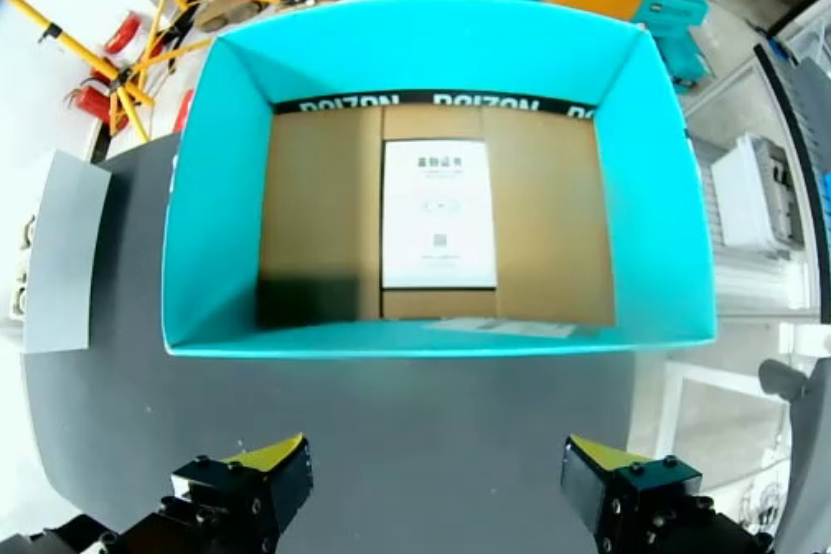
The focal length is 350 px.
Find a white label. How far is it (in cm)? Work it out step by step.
Position in the image: (439, 211)
Opposite edges: (383, 214), (492, 214)
Span in pixels = 492 - 383 = 109 px
Actual span ~ 11.3 cm
Distance from the camera = focal length * actual span / span in pixels = 350 * 11.3 / 109 = 36.3 cm
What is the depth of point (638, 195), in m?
0.285
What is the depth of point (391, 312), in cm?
35.0
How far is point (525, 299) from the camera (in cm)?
35.0
